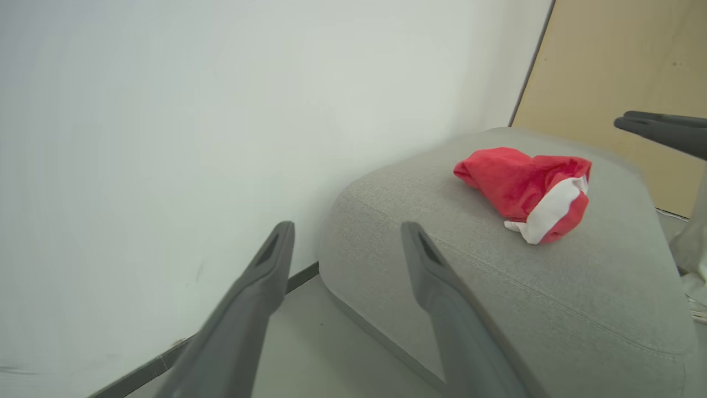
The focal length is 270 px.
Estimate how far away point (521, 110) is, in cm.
152.6
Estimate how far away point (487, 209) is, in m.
0.429
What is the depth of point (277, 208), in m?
0.547
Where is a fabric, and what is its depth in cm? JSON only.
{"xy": [533, 187], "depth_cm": 36.3}
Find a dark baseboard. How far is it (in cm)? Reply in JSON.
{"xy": [136, 379], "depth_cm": 44.0}
